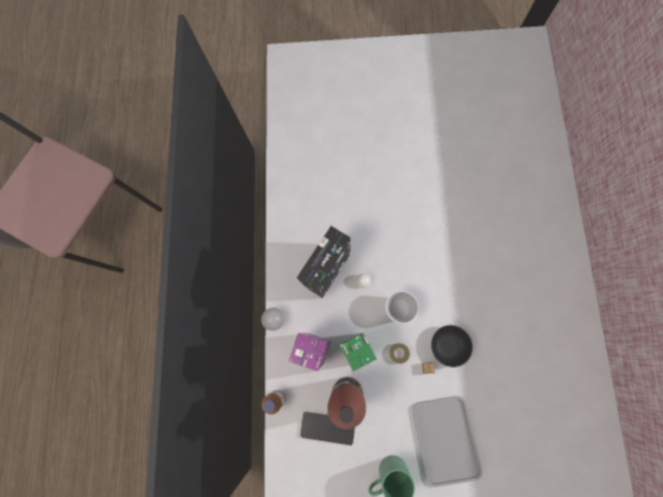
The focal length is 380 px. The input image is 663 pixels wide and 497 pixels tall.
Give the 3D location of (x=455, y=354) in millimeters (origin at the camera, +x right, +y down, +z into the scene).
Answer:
(353, 302, 1087)

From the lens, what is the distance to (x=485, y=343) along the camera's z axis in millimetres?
1093

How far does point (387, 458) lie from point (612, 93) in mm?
1136

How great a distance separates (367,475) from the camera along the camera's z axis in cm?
103.3

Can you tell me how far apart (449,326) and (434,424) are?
26.8 centimetres

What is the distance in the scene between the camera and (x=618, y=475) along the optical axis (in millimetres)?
1003

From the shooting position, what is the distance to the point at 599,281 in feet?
3.58

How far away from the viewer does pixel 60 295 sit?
201.4cm

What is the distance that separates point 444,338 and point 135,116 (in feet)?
6.97

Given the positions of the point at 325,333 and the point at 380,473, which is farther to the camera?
the point at 325,333

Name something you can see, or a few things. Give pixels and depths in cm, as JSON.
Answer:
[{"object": "cup", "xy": [402, 307], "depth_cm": 112.3}, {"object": "ball", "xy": [272, 319], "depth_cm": 107.2}, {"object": "tray", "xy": [447, 441], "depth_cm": 103.9}, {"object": "mug", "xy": [395, 480], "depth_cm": 102.3}]

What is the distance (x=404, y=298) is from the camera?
3.635 ft

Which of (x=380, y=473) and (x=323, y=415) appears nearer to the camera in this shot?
(x=380, y=473)

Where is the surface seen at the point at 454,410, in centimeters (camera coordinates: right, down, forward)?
(34.0, 44.9, 105.5)

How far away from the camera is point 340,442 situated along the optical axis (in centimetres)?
104.7

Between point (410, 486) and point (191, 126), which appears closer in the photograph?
point (410, 486)

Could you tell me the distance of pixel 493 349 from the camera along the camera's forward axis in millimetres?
1088

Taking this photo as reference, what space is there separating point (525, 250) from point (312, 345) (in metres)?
0.71
